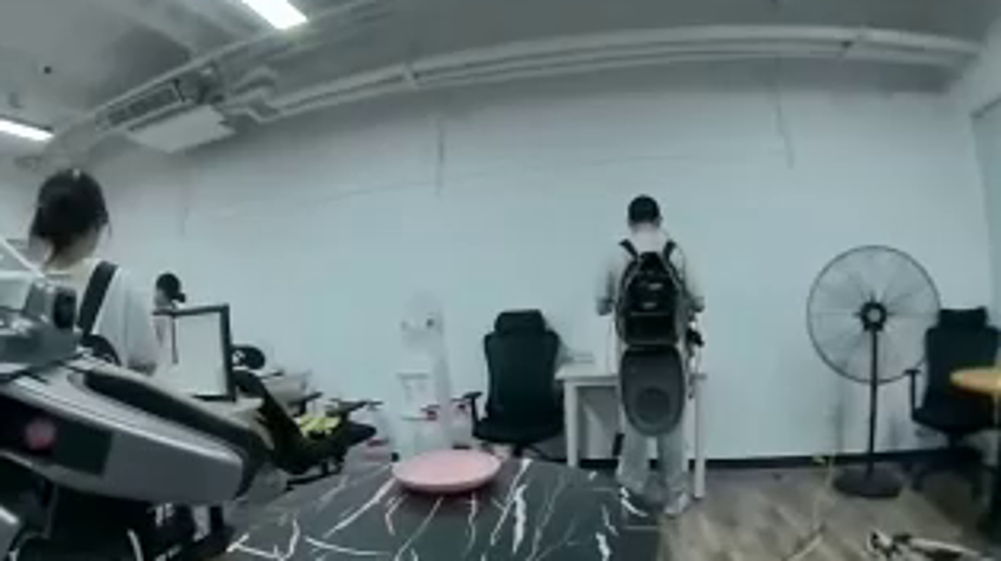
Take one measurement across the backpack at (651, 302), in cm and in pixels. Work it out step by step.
Physical size ≈ 42.3 cm
Endpoints: (651, 253), (651, 345)
Apparent size = 345 − 253 = 92 px
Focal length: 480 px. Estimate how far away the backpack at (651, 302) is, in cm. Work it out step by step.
Distance from the camera = focal length × physical size / apparent size = 480 × 42.3 / 92 = 220.7 cm
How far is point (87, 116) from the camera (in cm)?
312.4
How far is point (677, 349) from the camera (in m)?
2.036
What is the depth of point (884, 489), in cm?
215.0
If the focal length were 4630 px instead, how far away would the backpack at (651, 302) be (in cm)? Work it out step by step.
Distance from the camera = focal length × physical size / apparent size = 4630 × 42.3 / 92 = 2128.8 cm
